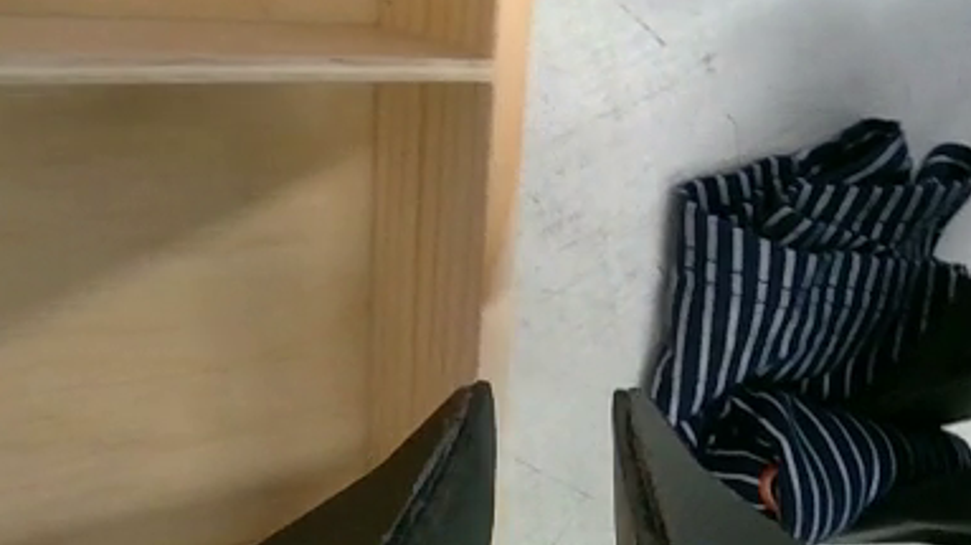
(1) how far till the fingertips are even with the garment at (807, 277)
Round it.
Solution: 0.09 m
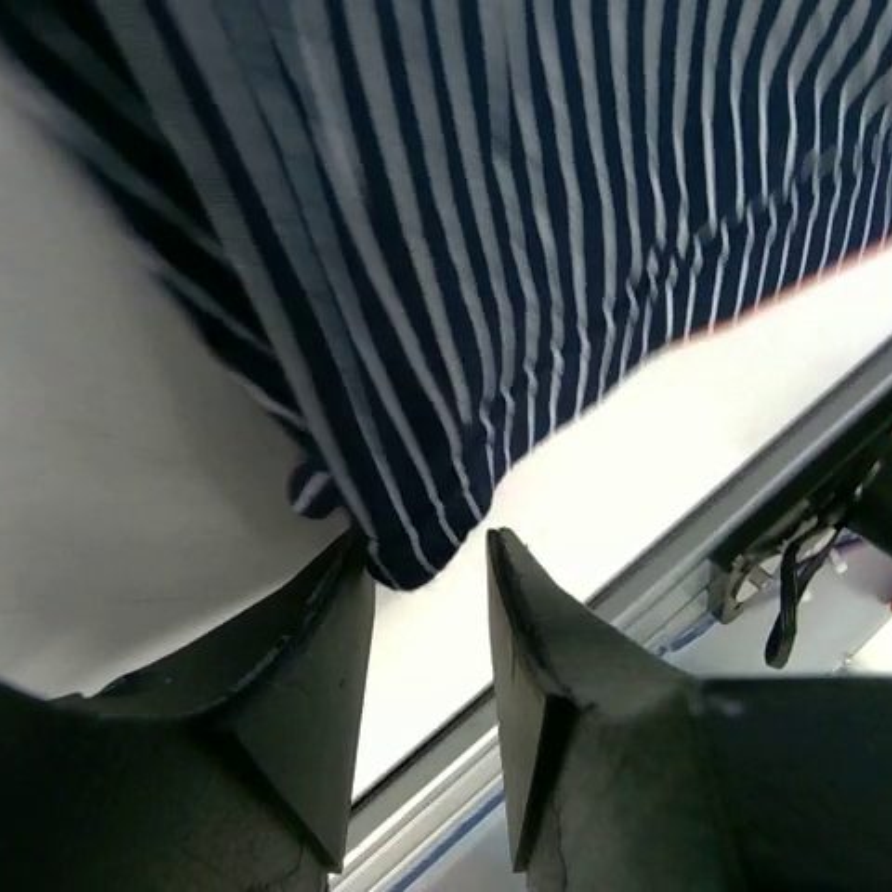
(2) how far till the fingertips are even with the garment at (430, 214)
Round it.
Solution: 0.02 m
